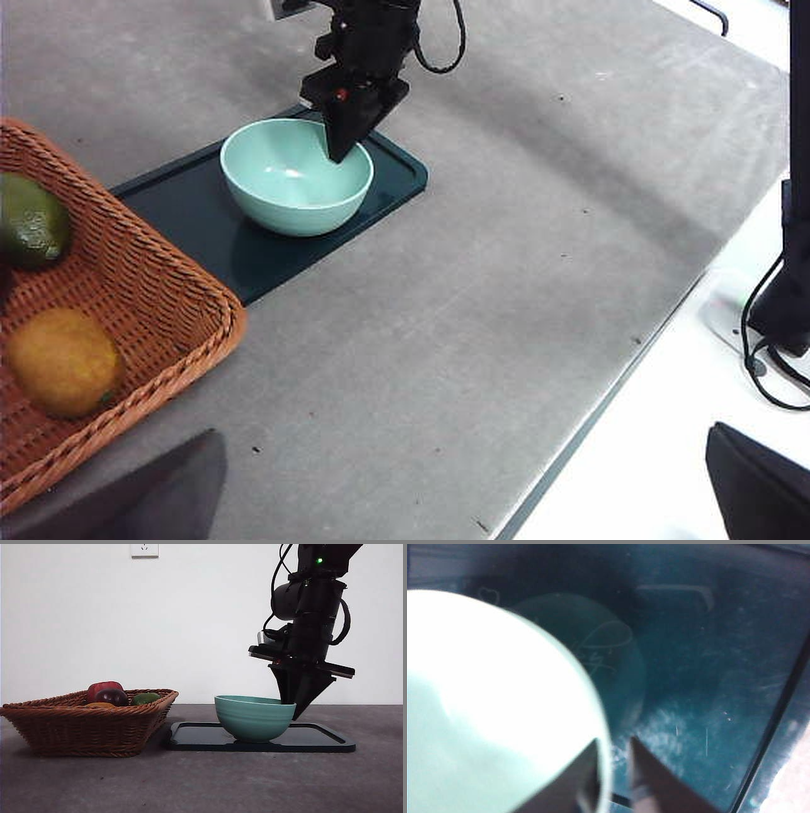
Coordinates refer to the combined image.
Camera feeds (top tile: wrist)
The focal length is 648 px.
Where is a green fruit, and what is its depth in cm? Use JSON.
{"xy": [29, 220], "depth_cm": 44.9}
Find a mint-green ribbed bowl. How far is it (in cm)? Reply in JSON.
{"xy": [287, 186], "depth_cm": 59.0}
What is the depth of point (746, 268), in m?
0.658
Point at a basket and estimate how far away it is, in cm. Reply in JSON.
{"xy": [144, 287], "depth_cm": 46.0}
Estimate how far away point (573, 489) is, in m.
0.466
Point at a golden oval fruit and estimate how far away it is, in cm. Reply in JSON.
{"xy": [60, 362], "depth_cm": 39.0}
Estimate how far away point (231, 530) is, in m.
0.400
